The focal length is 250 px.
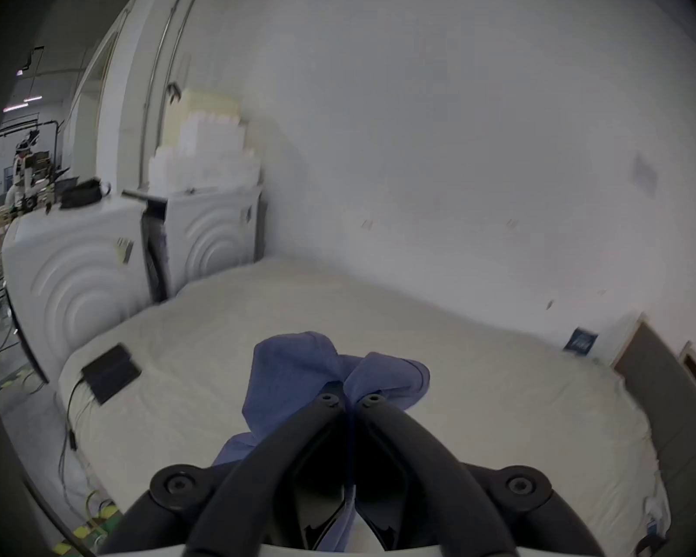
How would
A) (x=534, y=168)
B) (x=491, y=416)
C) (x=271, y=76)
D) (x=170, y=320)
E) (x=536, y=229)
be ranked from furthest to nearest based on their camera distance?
(x=271, y=76) → (x=536, y=229) → (x=534, y=168) → (x=170, y=320) → (x=491, y=416)

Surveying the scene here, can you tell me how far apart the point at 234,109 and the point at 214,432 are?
1.411 meters

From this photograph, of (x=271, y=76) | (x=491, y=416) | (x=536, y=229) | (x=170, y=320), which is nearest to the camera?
(x=491, y=416)

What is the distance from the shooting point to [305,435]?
6.8 centimetres

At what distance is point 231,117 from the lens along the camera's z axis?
102.7 cm

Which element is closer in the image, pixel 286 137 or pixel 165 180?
pixel 165 180

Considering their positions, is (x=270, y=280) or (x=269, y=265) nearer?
(x=270, y=280)

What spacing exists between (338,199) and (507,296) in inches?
36.92

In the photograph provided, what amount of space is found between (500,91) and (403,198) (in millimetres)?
684

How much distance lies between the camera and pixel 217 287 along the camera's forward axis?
0.915 m

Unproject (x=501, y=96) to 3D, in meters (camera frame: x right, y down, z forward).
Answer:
(0.650, -0.775, 0.722)

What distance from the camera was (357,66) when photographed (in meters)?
0.909

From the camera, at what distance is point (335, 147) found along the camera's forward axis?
1098 millimetres

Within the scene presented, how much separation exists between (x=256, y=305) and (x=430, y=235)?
0.788 m

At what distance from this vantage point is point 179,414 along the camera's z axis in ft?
1.363

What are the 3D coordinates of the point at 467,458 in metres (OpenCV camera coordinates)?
(0.284, 0.429, 0.439)

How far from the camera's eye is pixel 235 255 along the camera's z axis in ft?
3.864

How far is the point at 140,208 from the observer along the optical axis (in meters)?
0.633

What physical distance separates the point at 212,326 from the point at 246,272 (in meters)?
0.415

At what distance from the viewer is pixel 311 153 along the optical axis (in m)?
1.157

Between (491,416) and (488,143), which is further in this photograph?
(488,143)

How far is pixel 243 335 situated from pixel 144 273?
47.7 centimetres

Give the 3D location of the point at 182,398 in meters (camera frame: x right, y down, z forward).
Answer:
(-0.392, 0.284, 0.454)
